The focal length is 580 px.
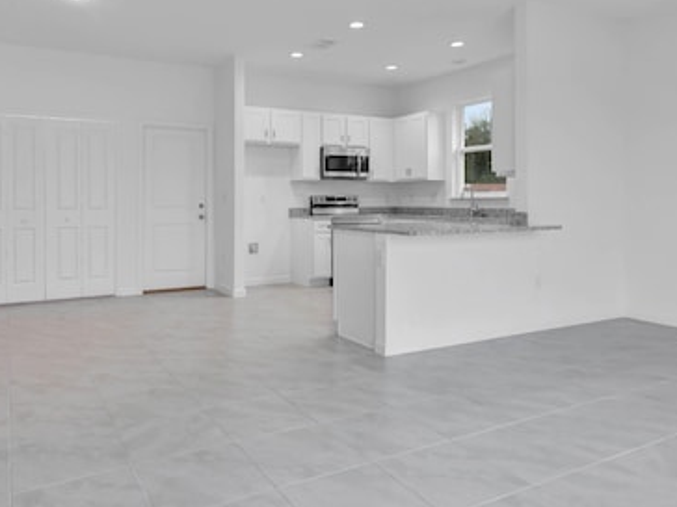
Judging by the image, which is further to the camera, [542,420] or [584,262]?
[584,262]

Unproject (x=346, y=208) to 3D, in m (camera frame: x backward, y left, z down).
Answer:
(-7.83, -0.10, -0.62)

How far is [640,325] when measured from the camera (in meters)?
5.07

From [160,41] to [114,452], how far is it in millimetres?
4445

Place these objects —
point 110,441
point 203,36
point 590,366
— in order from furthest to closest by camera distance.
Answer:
1. point 203,36
2. point 590,366
3. point 110,441

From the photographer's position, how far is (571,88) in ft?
16.1

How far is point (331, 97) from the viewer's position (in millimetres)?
7678

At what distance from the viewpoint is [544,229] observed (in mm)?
4718

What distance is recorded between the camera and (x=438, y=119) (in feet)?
24.6

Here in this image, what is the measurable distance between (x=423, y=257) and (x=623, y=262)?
2.36 meters

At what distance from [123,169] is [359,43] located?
9.61 ft

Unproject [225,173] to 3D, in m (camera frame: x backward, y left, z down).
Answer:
(-6.51, 1.30, -0.93)

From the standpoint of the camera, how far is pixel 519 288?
467 centimetres

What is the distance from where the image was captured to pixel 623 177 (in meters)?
5.35

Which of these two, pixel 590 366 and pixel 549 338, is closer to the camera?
pixel 590 366

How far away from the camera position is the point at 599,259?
5.22 m

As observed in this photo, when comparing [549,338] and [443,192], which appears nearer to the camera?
[549,338]

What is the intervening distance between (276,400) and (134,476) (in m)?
0.98

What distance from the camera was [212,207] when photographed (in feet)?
22.5

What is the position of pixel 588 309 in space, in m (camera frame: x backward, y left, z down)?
(-5.17, -2.15, 0.47)

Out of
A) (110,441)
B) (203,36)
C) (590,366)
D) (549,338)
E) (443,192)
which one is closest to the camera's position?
(110,441)

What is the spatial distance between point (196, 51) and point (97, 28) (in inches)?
43.2

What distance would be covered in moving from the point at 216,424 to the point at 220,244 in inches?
167
